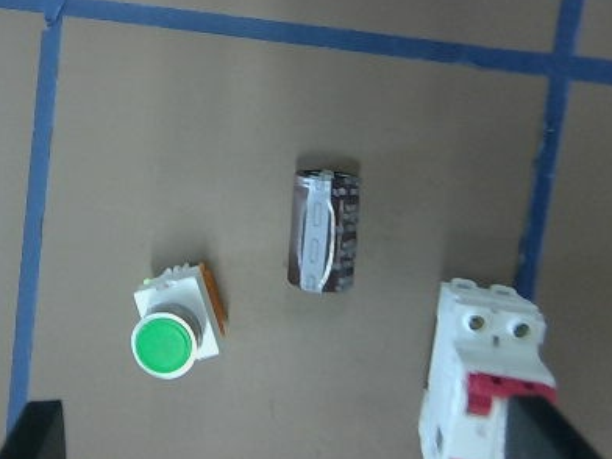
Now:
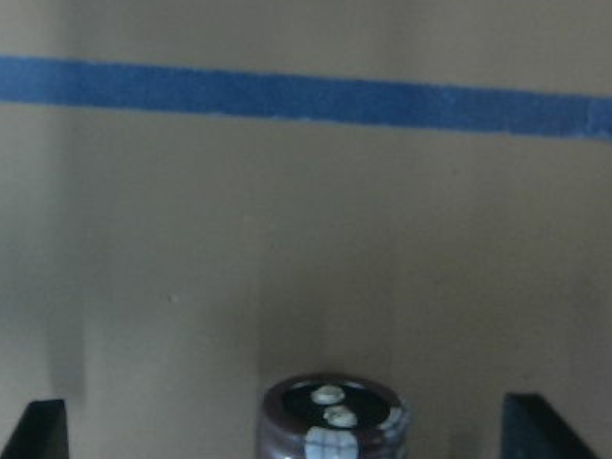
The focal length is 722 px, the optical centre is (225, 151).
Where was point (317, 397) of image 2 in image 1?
[319, 172]
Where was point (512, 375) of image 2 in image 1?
[421, 180]
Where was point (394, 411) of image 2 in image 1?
[352, 177]
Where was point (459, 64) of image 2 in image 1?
[401, 25]
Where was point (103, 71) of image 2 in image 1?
[235, 19]
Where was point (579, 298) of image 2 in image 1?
[456, 144]
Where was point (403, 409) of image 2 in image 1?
[357, 178]
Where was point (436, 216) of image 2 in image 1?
[386, 98]
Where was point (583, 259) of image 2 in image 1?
[458, 124]
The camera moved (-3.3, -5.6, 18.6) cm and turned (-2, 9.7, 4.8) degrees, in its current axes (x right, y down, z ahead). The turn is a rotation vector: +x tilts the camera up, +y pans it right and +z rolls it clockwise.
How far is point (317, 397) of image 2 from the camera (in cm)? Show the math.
Match in image 1: (319, 172)
Lens distortion: small
With the camera's turn undone = (319, 172) rotated by (2, -9.7, -4.8) degrees = (197, 144)
Parallax in y = 144 - 397 = -253 px
Pixels from centre = 144 - 151 = -7 px
Depth = (focal length * move down - pixels from centre * move ahead) / parallax = (722 * (-5.6) - (-7) * 18.6) / (-253) = (-4043.2 - (-130.2)) / (-253) = -3913 / (-253) = 15.5 cm
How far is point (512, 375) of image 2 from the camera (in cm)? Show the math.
Match in image 1: (421, 180)
Lens distortion: small
With the camera's turn undone = (421, 180) rotated by (2, -9.7, -4.8) degrees = (295, 143)
Parallax in y = 143 - 375 = -232 px
Pixels from centre = 143 - 151 = -8 px
Depth = (focal length * move down - pixels from centre * move ahead) / parallax = (722 * (-5.6) - (-8) * 18.6) / (-232) = (-4043.2 - (-148.8)) / (-232) = -3894.4 / (-232) = 16.8 cm
